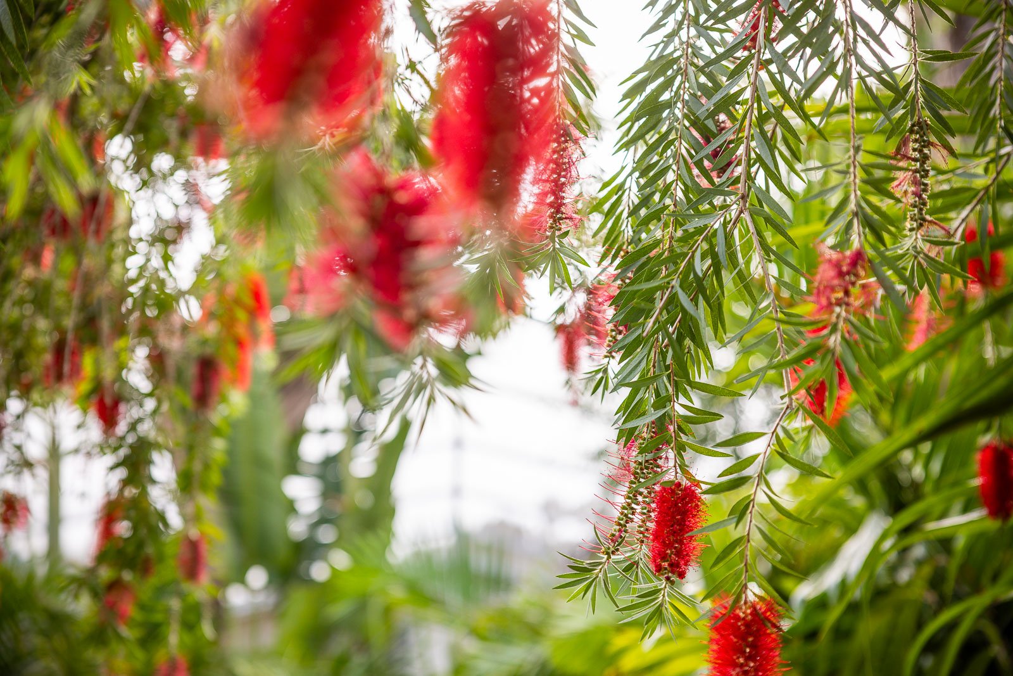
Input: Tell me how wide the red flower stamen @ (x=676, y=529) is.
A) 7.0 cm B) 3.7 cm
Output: B
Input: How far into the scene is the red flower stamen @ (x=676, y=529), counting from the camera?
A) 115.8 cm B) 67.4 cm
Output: B
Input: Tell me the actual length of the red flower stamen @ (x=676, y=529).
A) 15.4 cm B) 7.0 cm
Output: B
